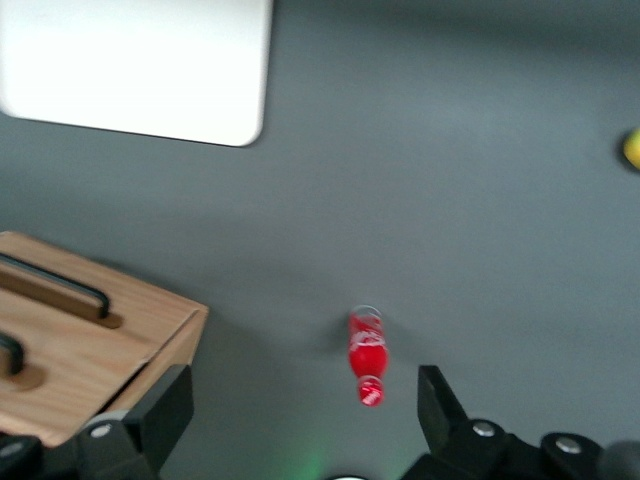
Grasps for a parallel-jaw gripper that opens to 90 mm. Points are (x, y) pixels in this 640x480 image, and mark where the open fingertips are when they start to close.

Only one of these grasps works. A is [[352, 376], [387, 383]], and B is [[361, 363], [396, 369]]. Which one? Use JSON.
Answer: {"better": "A", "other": "slips"}

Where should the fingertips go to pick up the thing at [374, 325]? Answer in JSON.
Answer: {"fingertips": [[340, 379], [397, 375]]}

